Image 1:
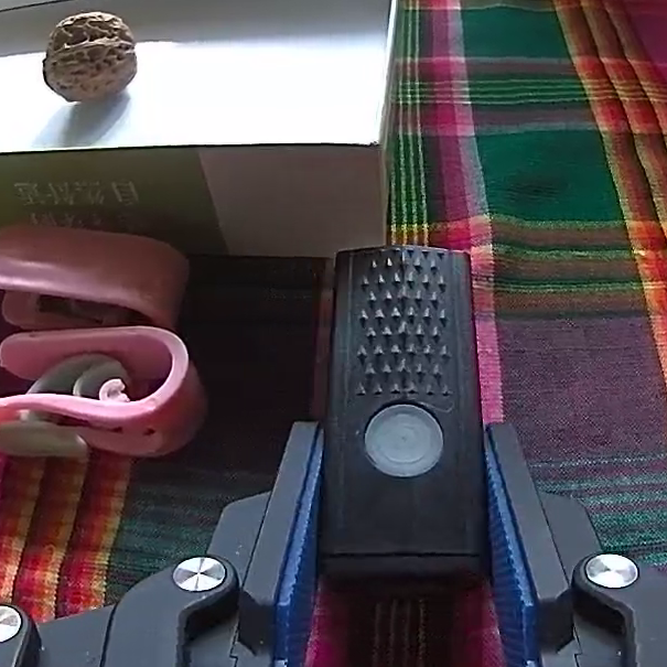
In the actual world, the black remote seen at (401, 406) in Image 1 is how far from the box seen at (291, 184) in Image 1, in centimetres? 5.5 centimeters
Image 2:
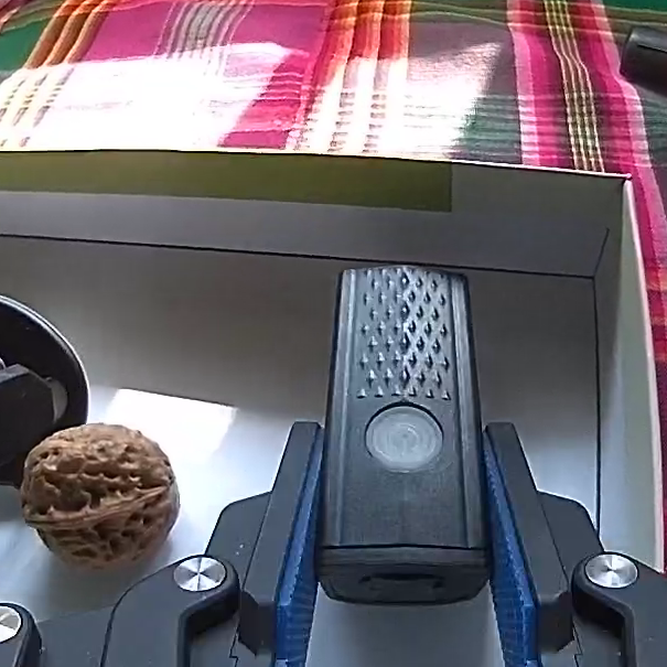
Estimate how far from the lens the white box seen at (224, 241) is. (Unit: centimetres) 16.7 centimeters
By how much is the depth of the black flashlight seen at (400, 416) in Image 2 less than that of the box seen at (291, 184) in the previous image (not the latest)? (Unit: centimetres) 3.0 centimeters
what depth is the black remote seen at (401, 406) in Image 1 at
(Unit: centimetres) 11.3 centimeters
